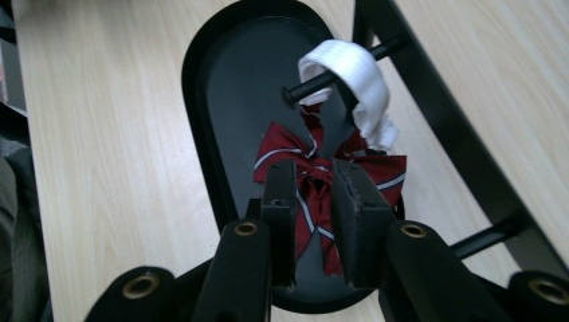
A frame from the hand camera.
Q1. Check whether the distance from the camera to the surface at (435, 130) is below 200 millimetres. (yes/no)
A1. yes

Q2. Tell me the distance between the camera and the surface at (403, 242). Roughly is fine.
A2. The camera is 63 millimetres from the surface at (403, 242).

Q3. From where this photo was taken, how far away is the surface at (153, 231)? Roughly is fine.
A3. Its depth is about 292 millimetres.

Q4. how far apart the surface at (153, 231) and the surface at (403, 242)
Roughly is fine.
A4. 282 millimetres

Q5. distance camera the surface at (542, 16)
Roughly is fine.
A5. The depth is 274 millimetres.

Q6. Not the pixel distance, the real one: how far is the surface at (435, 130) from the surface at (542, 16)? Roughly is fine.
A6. About 288 millimetres.

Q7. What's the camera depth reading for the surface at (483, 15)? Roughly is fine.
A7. It's roughly 284 millimetres from the lens.

